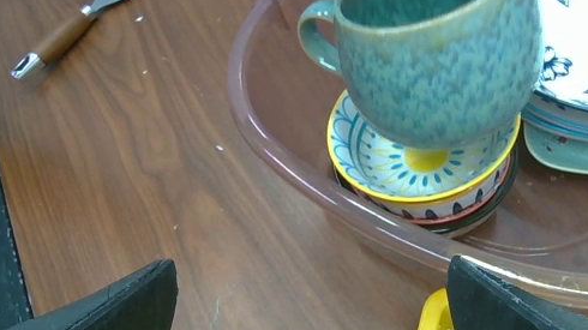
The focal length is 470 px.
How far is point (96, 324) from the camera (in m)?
0.095
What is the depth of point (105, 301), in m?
0.104
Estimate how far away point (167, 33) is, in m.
0.545
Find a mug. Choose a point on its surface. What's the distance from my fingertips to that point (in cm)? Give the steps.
Where the fingertips would meet: at (309, 269), depth ~ 14.9 cm
Mug: at (437, 58), depth ~ 21.2 cm
Forward = object depth - fingertip depth = 21.2 - 14.9 = 6.3 cm
Right of the fingertips ~ 5.7 cm
Down from the fingertips ~ -8.8 cm
Straight-line distance = sqrt(forward**2 + right**2 + down**2) = sqrt(6.3**2 + 5.7**2 + (-8.8)**2) = 12.2 cm
